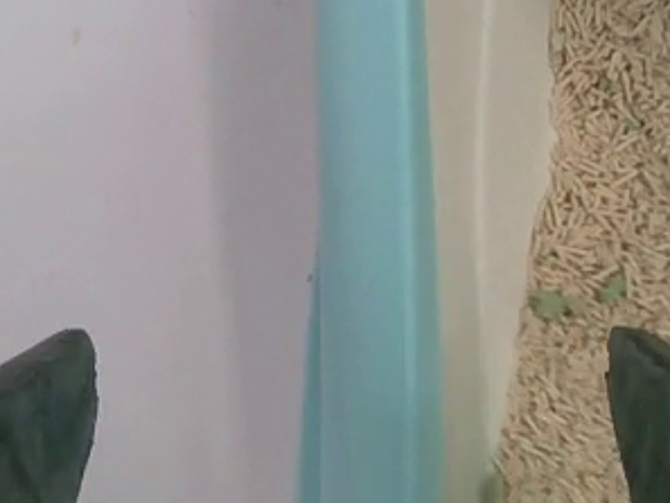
Input: What distance separates point x=154, y=339 from the camera? Use cm. Return JSON.
Output: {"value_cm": 32.1}
Input: Pick the nearer of point x=610, y=118 and point x=68, y=240. Return JSON.
Output: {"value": "point x=610, y=118"}
Input: Point x=30, y=253 or point x=635, y=454: which one is nearer the camera? Return JSON.
Output: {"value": "point x=635, y=454"}
Input: does point x=644, y=465 exceed 6 cm in distance from the camera
Return JSON.
Output: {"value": true}
Input: Say the depth of point x=107, y=177. Use cm. Return JSON.
Output: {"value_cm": 33.9}
Input: What distance separates point x=107, y=177 from point x=68, y=240? Use cm. Return JSON.
Output: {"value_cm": 3.1}
Input: Not the pixel distance, the real one: how far is point x=644, y=465 from point x=610, y=118? Use cm. Return JSON.
Output: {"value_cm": 12.9}
